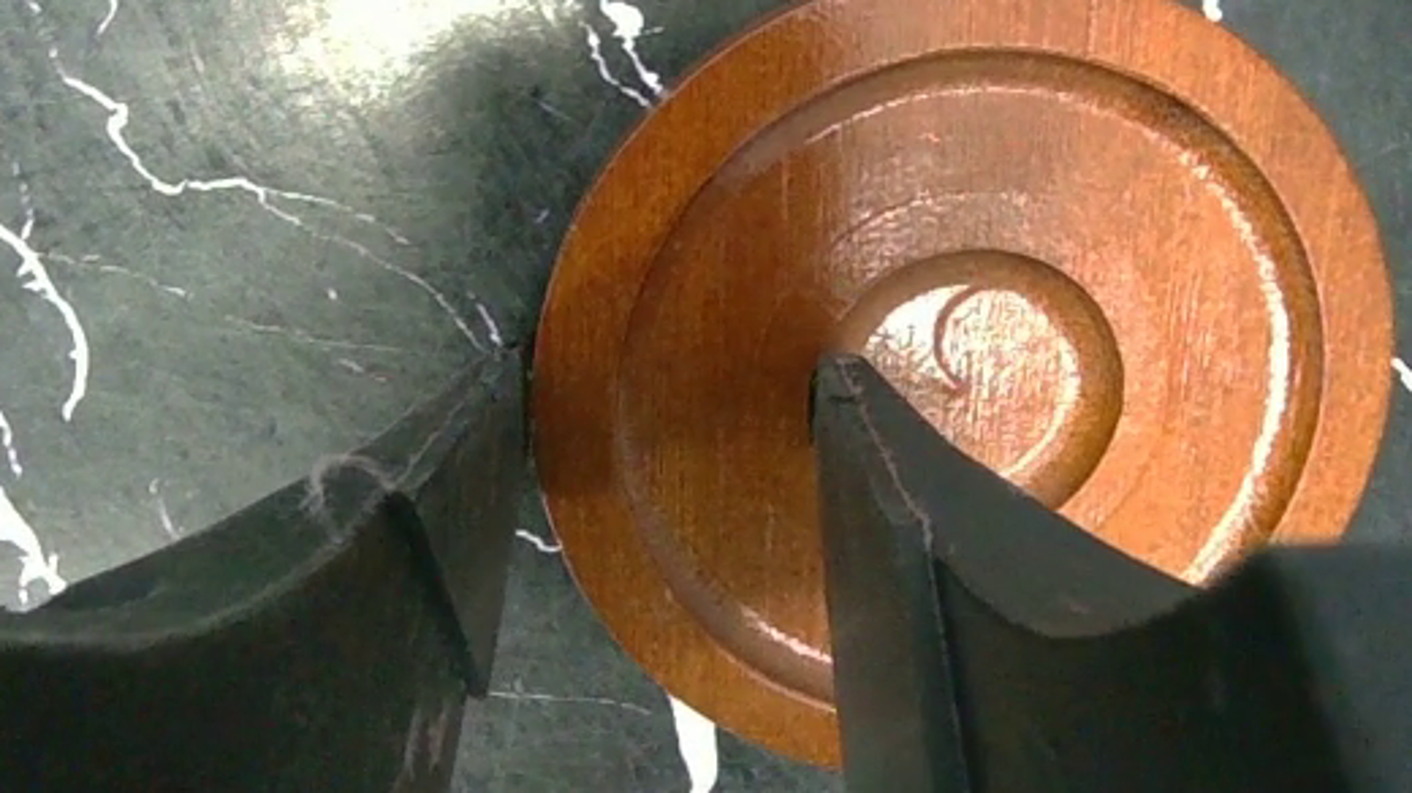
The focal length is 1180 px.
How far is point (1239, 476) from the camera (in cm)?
15.4
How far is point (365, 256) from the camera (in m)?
0.148
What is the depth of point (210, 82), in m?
0.141
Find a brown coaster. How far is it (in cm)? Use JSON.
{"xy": [989, 180], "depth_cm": 14.4}
